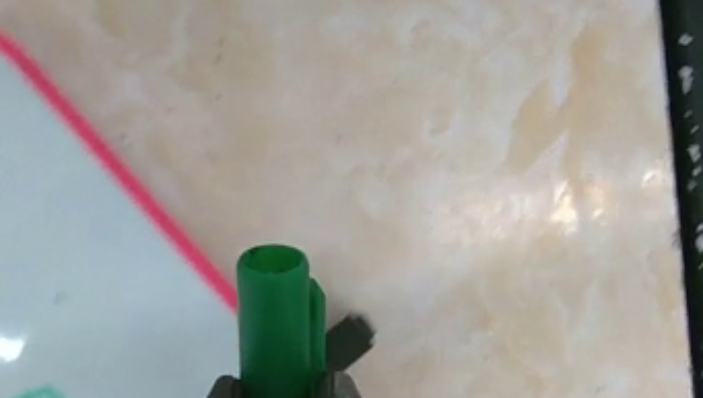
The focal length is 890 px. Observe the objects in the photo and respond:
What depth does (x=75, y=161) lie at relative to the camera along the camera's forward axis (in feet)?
0.880

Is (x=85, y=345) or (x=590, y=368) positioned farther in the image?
(x=590, y=368)

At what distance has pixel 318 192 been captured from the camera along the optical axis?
30.6cm

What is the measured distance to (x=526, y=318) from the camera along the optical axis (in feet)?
1.014

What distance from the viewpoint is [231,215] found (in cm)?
30.8

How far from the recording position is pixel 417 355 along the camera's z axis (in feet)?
1.023

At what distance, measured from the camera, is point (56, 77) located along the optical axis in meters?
0.304

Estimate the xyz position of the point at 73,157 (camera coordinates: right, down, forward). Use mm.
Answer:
(-85, -12, 268)

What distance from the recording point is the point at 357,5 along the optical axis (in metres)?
0.299

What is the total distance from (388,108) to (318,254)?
0.055 meters

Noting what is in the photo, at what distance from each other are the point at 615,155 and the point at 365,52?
89 mm

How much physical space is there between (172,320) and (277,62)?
0.094 m

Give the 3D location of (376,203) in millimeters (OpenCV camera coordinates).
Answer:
(8, 2, 306)

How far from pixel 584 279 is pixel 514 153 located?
0.049 metres

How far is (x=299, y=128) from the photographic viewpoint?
30.4cm

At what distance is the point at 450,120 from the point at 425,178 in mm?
21

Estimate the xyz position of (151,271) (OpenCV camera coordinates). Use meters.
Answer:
(-0.062, 0.022, 0.268)

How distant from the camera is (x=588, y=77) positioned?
0.299m

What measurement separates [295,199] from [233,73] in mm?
47

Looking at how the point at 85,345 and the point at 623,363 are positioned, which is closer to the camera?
the point at 85,345
